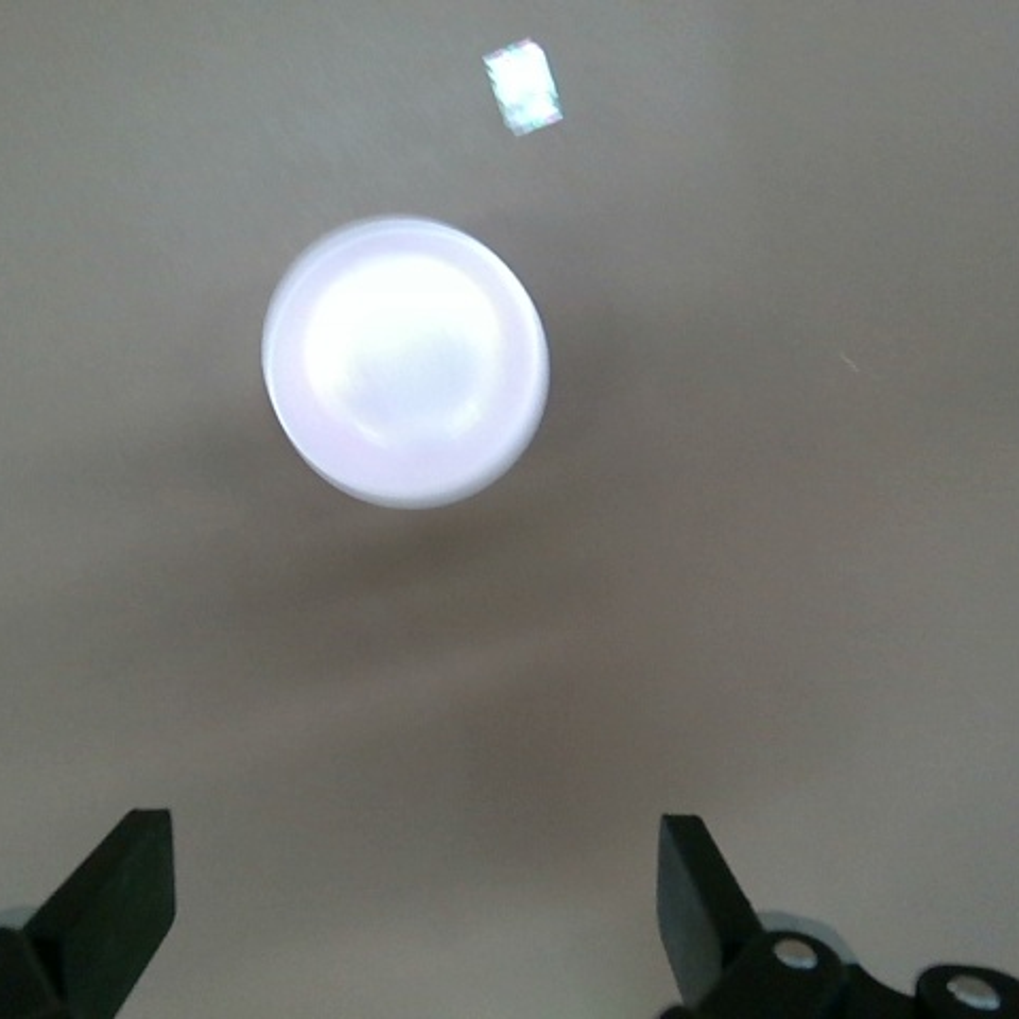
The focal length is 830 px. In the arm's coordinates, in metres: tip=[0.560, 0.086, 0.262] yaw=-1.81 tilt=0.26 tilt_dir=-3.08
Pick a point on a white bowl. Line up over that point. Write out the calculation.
White bowl: pixel (406, 361)
Going straight down, the gripper lands at: (407, 471)
Error right in the image ≈ 0.002 m
Error up in the image ≈ 0.052 m
Image right, in the arm's axes = (cos(yaw), sin(yaw)) = (cos(-1.81), sin(-1.81)) = (-0.237, -0.972)
Image up, in the arm's axes = (-sin(yaw), cos(yaw)) = (0.972, -0.237)
Move = error right · image right + error up · image up = 0.002 · (-0.237, -0.972) + 0.052 · (0.972, -0.237) = (0.050, -0.014) m
New position = tip + move = (0.560, 0.086) + (0.050, -0.014) = (0.610, 0.072) m
Length of the move = √(0.050² + (-0.014)²) = 0.052 m
Lined up already (within 0.02 m)? 0.052 ≥ 0.02, so no
